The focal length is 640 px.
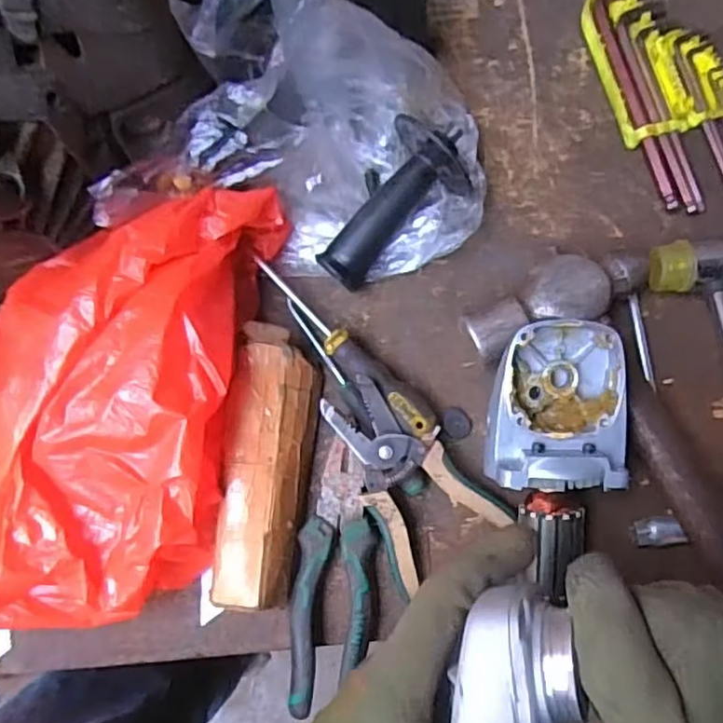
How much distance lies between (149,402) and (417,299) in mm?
195

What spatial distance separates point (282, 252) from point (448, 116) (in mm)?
147

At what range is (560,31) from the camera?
0.503 m

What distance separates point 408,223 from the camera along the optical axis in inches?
17.97

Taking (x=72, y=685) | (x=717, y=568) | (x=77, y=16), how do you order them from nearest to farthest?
(x=77, y=16), (x=717, y=568), (x=72, y=685)

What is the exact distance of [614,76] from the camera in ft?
1.582

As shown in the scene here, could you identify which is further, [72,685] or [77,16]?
[72,685]

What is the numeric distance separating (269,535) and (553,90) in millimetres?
373

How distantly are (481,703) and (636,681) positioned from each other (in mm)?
60

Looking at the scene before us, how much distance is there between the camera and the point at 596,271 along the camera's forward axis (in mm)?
419

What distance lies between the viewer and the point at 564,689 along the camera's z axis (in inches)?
9.20

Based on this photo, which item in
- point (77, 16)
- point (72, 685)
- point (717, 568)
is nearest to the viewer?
point (77, 16)

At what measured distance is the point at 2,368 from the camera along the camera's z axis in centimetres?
38.4

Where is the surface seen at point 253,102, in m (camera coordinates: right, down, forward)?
(-0.054, -0.133, 0.370)

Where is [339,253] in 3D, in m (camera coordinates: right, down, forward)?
(-0.012, -0.067, 0.440)

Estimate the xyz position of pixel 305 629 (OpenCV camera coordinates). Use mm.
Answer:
(-37, 175, 405)

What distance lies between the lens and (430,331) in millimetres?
459

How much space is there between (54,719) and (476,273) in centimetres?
41.3

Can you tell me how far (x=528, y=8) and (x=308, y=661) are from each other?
490 mm

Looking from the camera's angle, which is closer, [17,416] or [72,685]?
[17,416]

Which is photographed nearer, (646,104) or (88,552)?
(88,552)

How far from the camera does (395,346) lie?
1.504 feet

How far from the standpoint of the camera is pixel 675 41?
1.596 ft
